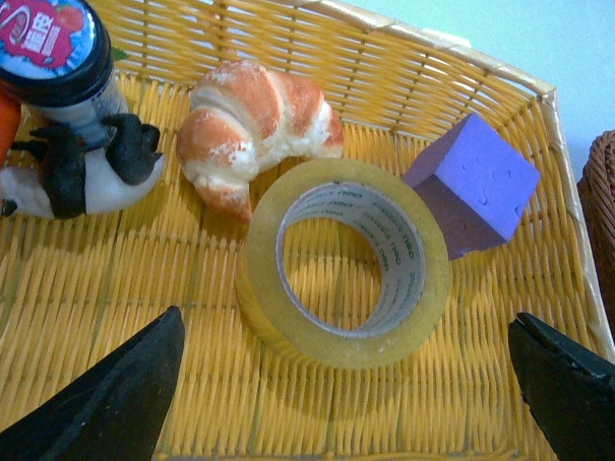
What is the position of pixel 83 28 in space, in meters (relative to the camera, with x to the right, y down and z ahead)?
(-0.087, -0.079, 0.158)

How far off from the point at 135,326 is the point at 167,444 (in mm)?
60

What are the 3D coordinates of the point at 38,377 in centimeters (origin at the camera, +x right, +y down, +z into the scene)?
(-12.7, 6.9, 18.7)

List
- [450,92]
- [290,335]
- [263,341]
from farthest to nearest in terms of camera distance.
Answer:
[450,92], [263,341], [290,335]

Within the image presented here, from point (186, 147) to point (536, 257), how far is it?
0.748 feet

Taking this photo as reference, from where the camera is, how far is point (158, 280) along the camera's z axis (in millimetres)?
219

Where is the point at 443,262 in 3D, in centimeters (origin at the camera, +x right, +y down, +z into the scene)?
(7.1, 1.7, 21.3)

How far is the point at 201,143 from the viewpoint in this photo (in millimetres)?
205

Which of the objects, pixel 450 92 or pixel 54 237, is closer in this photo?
pixel 54 237

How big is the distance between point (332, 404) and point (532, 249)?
0.166 m

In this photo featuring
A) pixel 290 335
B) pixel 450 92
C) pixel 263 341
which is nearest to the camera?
pixel 290 335

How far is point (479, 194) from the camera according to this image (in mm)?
225

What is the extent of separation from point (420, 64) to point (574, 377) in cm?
23.3

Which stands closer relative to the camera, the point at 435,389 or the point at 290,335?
the point at 290,335

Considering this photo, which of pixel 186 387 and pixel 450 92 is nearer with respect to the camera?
pixel 186 387

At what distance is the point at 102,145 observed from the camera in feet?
0.658

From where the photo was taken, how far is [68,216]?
19.4cm

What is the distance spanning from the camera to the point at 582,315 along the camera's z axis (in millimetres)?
236

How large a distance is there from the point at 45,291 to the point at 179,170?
95 millimetres

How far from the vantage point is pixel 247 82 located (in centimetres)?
20.9

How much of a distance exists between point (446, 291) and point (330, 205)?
0.261 feet

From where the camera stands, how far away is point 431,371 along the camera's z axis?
0.803 feet

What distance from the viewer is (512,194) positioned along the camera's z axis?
233 millimetres
